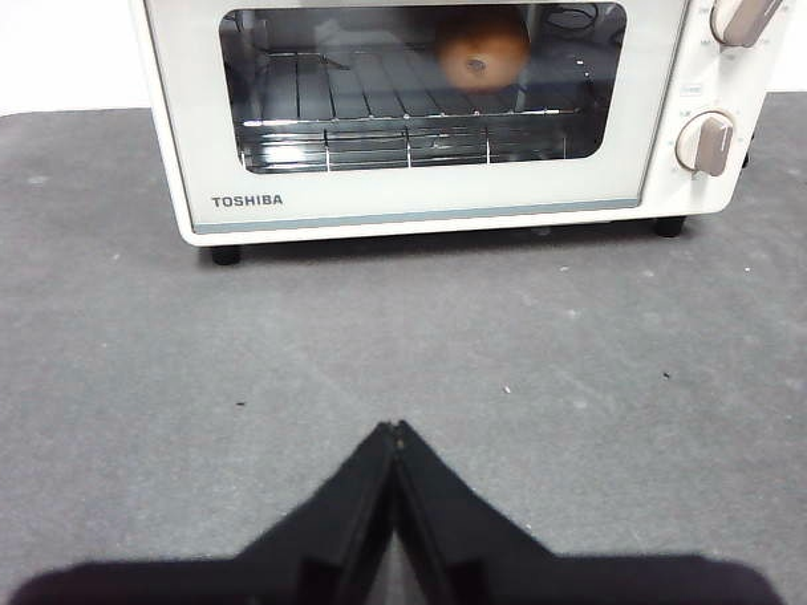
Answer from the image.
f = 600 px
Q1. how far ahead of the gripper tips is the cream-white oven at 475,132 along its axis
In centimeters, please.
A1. 28 centimeters

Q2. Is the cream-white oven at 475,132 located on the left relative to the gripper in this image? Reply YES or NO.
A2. NO

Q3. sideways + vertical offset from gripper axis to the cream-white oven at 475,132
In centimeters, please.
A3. Right by 5 centimeters, up by 5 centimeters

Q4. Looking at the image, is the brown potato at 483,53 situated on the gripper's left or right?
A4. Right

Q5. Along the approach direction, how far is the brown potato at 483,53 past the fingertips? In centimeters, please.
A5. 27 centimeters

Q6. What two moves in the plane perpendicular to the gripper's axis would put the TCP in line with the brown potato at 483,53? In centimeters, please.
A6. Right by 5 centimeters, up by 9 centimeters

